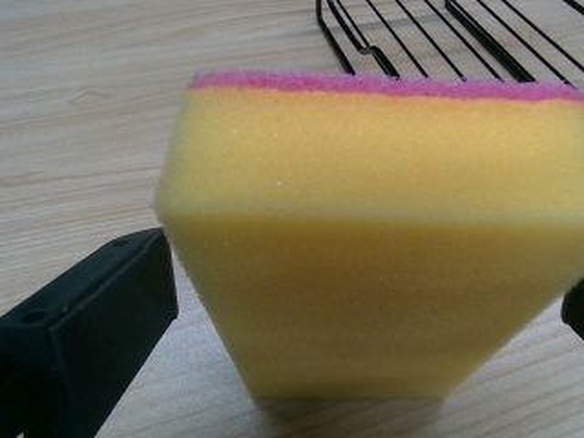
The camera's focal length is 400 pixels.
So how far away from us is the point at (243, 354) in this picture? It's about 10.1 cm away.
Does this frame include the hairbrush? Nope
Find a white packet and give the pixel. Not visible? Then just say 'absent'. absent
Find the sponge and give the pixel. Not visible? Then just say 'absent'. (389, 247)
